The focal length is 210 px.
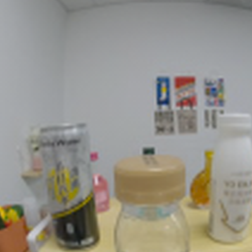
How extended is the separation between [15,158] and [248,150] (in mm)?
1399

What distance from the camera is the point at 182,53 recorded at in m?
1.974

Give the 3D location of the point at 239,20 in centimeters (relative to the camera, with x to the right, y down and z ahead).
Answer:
(122.2, -127.3, 188.5)

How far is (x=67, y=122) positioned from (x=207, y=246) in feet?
6.781

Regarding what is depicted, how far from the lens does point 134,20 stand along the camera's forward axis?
203.6 centimetres

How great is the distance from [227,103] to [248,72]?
448 mm

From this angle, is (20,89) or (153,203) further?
(20,89)

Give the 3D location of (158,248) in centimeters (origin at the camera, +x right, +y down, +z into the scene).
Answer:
(1.4, 5.6, 8.3)

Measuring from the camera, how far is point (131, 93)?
203.9 cm

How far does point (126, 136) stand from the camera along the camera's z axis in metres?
2.046

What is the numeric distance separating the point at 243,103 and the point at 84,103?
5.364 feet

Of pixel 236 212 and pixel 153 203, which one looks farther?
pixel 236 212

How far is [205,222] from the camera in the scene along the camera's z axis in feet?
0.826

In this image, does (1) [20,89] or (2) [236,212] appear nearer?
(2) [236,212]

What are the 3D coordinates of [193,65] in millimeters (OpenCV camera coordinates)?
(661, -630, 1959)

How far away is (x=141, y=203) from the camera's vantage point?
8.6 centimetres

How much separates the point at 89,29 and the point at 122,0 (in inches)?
19.16

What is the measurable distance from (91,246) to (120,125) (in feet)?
6.081

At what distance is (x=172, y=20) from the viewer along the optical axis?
1986 millimetres

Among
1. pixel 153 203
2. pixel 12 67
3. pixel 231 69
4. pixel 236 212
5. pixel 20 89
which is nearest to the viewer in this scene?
pixel 153 203

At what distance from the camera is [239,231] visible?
184 mm

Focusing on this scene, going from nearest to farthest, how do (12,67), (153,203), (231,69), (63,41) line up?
1. (153,203)
2. (12,67)
3. (231,69)
4. (63,41)

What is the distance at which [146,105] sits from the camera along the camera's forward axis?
2021 millimetres
